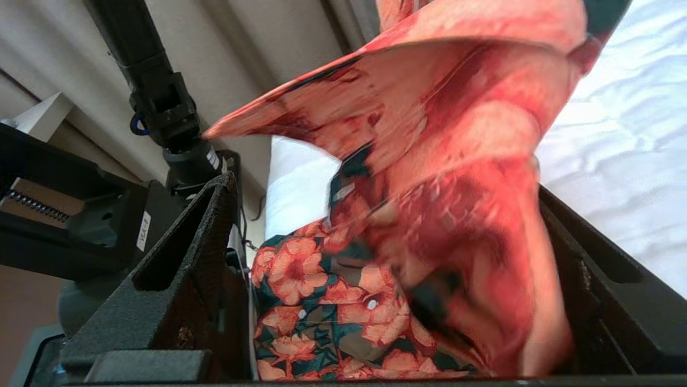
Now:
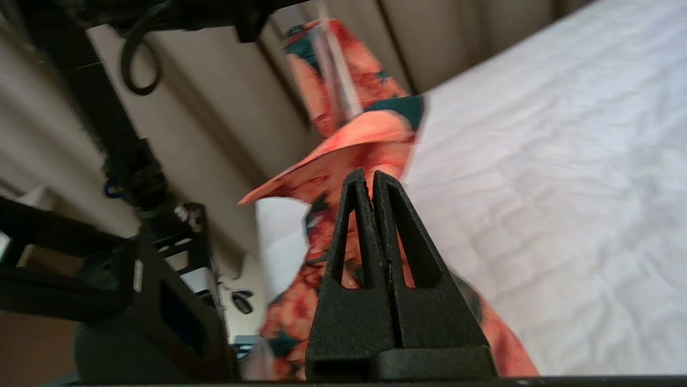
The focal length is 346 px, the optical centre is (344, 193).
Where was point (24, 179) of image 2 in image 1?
[40, 82]
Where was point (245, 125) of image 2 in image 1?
[273, 41]
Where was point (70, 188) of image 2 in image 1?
[86, 98]
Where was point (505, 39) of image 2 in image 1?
out of view
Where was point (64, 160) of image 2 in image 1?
[79, 65]
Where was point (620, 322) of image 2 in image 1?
out of view
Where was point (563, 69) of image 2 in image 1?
out of view
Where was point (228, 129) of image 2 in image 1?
[253, 44]
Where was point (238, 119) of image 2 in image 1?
[266, 33]
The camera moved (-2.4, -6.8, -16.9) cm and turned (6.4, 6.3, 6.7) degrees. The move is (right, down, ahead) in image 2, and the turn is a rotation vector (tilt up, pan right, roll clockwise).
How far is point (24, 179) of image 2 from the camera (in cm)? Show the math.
In image 1: (40, 82)
Lens distortion: small
Corrected for the turn = (40, 82) rotated by (-6.4, -6.3, -6.7) degrees = (-36, 154)
Disparity in x = -36 − 24 = -60 px
Pixels from centre = -36 − 344 = -380 px
Depth = (focal length × move right − pixels from centre × move ahead) ÷ disparity = (346 × (-2.4) − (-380) × (-16.9)) ÷ (-60) = (-830.4 − 6422) ÷ (-60) = -7252.4 ÷ (-60) = 120.9 cm
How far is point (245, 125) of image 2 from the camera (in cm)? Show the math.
In image 1: (273, 41)
Lens distortion: small
Corrected for the turn = (273, 41) rotated by (-6.4, -6.3, -6.7) degrees = (221, 92)
Disparity in y = 92 − 125 = -33 px
Pixels from centre = 92 − 193 = -101 px
Depth = (focal length × move down − pixels from centre × move ahead) ÷ disparity = (346 × (-6.8) − (-101) × (-16.9)) ÷ (-33) = (-2352.8 − 1706.9) ÷ (-33) = -4059.7 ÷ (-33) = 123.0 cm
